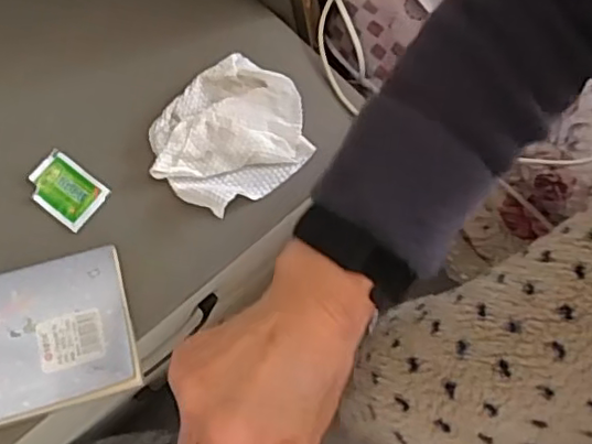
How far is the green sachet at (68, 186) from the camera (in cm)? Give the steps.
Endpoints: (36, 166), (94, 214)
Actual span ≈ 5.7 cm
Span in pixels = √((94 - 36)² + (214 - 166)²) = 75 px
Focal length ≈ 660 px
Depth = focal length · actual span / span in pixels = 660 · 5.7 / 75 = 50.2 cm
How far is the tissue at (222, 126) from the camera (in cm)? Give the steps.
Endpoints: (173, 194), (291, 80)
Actual span ≈ 12.3 cm
Span in pixels = √((291 - 173)² + (194 - 80)²) = 164 px
Depth = focal length · actual span / span in pixels = 660 · 12.3 / 164 = 49.5 cm
